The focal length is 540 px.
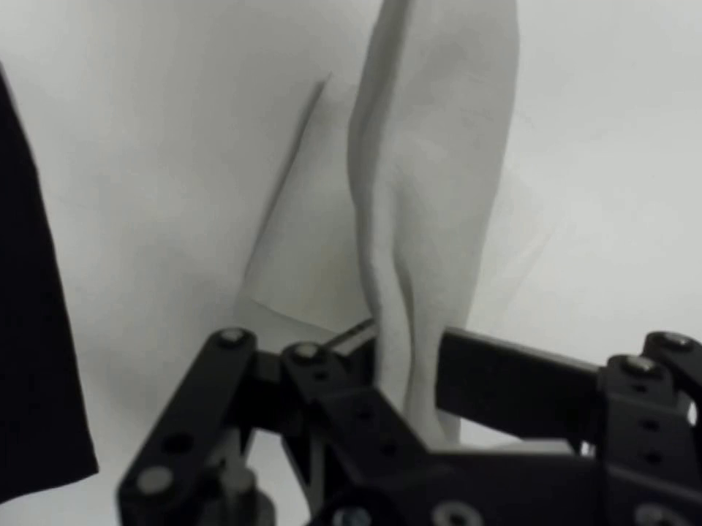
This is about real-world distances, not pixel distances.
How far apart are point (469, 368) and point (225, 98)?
0.238 metres

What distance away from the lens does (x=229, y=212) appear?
33.4 centimetres

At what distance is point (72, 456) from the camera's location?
338mm

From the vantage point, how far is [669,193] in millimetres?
439

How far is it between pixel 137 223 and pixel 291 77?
0.129 meters

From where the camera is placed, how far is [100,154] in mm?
301

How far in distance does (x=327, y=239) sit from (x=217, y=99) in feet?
0.351

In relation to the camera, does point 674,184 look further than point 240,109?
Yes

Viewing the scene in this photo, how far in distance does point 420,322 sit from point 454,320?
0.41 inches

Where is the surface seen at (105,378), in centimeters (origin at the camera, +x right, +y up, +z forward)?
(-15.9, -7.5, 33.6)

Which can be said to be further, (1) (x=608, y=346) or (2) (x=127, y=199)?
(1) (x=608, y=346)

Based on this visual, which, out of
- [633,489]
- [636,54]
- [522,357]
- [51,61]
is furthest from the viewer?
[636,54]

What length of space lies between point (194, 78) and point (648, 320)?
406 mm

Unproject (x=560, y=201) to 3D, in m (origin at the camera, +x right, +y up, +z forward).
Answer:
(0.154, 0.045, 0.409)

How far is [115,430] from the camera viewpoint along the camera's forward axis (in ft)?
1.143

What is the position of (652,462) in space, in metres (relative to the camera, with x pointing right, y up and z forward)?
(0.047, -0.032, 0.088)

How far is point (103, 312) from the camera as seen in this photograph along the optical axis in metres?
0.325

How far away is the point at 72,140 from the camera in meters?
0.294

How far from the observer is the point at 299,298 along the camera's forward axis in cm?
35.4

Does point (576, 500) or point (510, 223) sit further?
point (510, 223)

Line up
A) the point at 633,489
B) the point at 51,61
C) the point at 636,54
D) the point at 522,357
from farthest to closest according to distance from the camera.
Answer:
the point at 636,54
the point at 51,61
the point at 522,357
the point at 633,489

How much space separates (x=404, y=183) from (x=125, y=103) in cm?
21.8

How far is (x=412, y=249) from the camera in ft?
0.486
